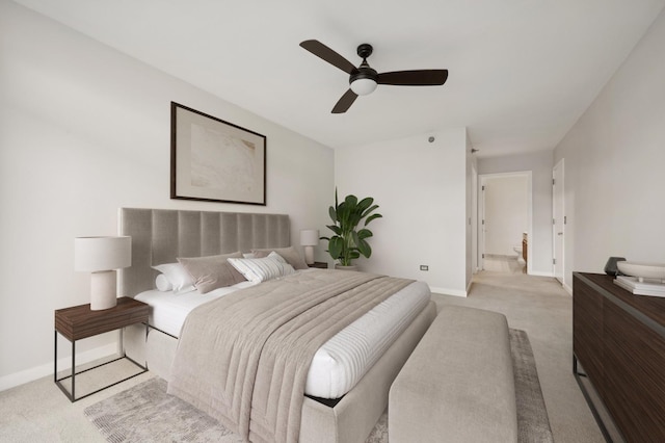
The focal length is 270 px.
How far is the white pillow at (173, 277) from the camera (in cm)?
233.6
